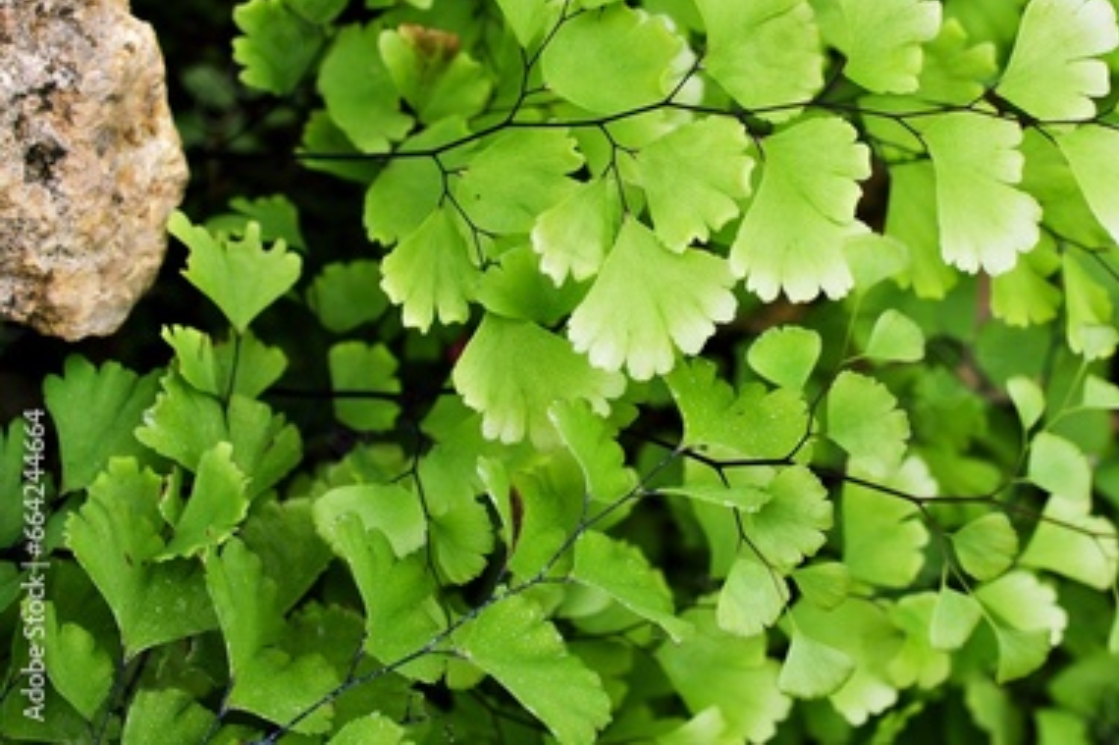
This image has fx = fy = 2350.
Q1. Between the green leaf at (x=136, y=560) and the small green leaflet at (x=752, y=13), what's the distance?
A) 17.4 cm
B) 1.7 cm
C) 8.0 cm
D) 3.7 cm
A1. C) 8.0 cm

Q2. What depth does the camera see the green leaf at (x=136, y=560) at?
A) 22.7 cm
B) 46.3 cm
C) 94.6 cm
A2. A) 22.7 cm

